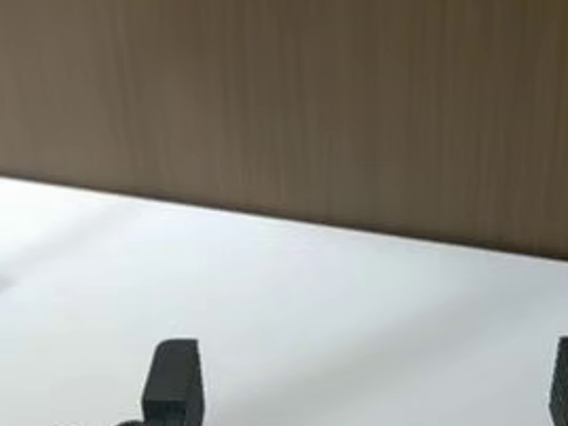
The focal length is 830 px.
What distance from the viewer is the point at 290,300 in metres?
0.407

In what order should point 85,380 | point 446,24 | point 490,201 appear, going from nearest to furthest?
point 85,380, point 446,24, point 490,201

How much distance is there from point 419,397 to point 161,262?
16.3cm

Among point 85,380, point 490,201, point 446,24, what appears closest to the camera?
point 85,380

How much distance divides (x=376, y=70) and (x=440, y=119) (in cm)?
3.9

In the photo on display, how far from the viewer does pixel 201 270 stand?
431mm

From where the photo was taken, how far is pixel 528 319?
1.264 ft

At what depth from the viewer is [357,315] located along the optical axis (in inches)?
15.53

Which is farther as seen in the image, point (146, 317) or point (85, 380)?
point (146, 317)

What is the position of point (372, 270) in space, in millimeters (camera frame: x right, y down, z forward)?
(46, 30, 425)

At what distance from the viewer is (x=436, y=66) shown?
1.312 feet

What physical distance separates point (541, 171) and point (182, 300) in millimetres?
187

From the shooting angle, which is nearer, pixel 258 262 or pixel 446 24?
pixel 446 24

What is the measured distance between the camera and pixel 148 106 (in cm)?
47.0

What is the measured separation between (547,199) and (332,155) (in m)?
0.113

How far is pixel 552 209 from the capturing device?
41.0 centimetres

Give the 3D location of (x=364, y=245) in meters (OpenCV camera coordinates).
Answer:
(0.043, 0.018, 0.445)

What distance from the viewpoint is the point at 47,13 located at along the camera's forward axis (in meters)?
0.465

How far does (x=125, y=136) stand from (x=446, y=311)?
212 mm

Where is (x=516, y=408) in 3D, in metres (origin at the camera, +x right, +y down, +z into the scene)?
(0.096, 0.081, 0.336)

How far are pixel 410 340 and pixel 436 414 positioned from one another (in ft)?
0.157

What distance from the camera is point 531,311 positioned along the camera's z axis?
0.392 m
